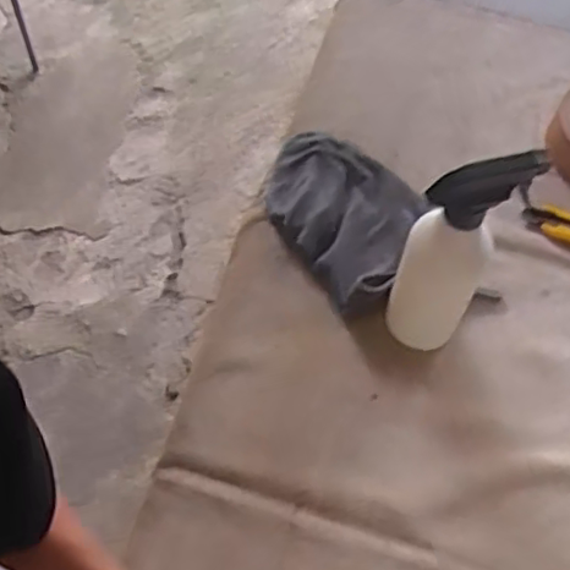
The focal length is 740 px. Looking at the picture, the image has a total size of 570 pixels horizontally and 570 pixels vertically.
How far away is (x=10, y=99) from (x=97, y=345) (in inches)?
30.56

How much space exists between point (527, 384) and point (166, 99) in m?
1.408

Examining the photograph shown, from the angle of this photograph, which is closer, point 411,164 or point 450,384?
point 450,384

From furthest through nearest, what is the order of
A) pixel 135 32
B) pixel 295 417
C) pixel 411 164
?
pixel 135 32 > pixel 411 164 > pixel 295 417

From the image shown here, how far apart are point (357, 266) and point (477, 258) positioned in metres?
0.153

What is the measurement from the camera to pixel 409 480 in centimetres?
66.1

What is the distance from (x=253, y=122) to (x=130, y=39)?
485 millimetres

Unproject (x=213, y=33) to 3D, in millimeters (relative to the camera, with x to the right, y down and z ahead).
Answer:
(-197, -688, 2011)

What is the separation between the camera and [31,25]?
212.1cm

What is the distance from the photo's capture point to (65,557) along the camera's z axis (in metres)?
0.417

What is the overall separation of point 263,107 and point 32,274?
69.4 cm

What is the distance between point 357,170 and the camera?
80.8cm

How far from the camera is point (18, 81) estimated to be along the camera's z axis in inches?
74.94

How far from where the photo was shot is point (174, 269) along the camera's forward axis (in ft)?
5.399

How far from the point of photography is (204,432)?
681 millimetres

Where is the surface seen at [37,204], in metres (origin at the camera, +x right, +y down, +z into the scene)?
(-0.585, -0.189, 1.722)

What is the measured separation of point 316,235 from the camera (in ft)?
2.533

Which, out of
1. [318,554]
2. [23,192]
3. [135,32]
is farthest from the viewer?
[135,32]

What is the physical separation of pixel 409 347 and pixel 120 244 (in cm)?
109.8

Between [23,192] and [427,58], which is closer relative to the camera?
[427,58]

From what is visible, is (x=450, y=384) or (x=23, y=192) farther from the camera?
(x=23, y=192)

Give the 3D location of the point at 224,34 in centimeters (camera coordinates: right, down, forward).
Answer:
(-16.6, -68.5, 201.3)

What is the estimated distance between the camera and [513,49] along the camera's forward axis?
0.943 meters
